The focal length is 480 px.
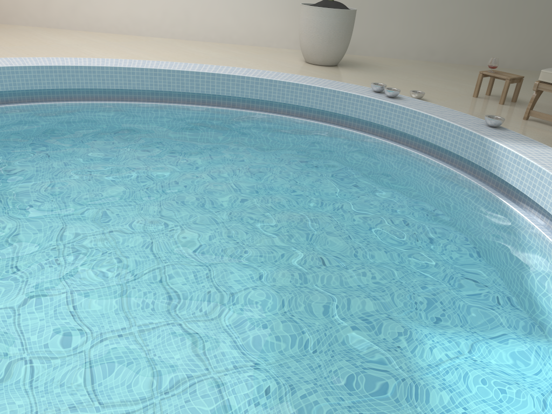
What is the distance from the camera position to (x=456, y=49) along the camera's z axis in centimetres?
668

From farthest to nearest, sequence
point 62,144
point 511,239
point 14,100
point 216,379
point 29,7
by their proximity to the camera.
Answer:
point 29,7 > point 14,100 > point 62,144 > point 511,239 > point 216,379

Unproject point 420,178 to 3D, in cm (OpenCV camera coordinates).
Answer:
(103, -20, 340)

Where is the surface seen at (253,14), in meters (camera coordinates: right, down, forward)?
(-0.30, -2.59, 6.43)

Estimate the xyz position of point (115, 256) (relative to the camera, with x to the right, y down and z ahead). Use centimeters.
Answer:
(-74, 23, 221)

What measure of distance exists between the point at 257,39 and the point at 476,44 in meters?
3.04

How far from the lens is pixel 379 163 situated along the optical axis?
3.62 metres

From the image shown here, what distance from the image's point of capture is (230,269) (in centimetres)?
219

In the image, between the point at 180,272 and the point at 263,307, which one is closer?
the point at 263,307

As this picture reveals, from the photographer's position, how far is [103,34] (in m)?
6.41

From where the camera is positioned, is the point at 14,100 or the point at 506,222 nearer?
the point at 506,222

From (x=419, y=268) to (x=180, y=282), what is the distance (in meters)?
1.15

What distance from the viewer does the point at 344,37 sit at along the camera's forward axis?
548 cm

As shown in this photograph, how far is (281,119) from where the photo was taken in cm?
444

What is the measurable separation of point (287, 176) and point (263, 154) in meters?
0.40

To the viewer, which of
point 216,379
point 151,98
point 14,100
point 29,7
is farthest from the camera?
point 29,7

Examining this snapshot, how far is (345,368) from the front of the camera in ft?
5.58

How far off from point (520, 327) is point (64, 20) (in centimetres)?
662

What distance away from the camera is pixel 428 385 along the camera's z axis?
1.67 m

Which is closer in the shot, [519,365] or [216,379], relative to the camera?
[216,379]

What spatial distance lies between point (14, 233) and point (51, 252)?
0.27 metres

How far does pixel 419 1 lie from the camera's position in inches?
252

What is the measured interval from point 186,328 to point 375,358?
2.35ft
